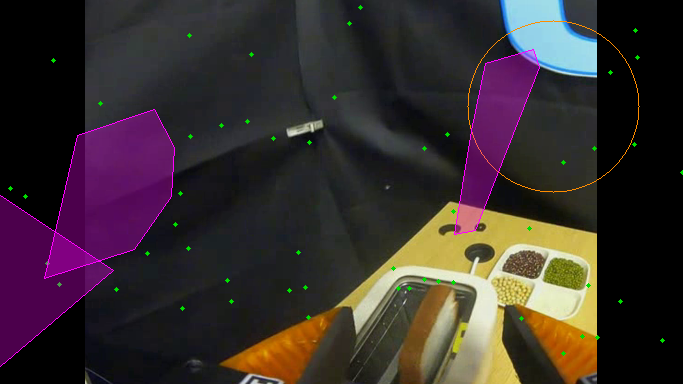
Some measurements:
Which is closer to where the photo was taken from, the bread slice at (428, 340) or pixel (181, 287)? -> The bread slice at (428, 340).
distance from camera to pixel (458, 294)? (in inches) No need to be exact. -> 9 inches.
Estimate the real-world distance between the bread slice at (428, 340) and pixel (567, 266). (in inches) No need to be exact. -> 15 inches.
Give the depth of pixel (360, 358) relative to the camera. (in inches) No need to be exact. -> 8 inches.
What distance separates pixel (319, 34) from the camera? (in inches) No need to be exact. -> 27 inches.
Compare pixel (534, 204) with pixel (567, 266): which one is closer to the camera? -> Pixel (567, 266).
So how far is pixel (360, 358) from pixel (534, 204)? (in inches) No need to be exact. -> 22 inches.
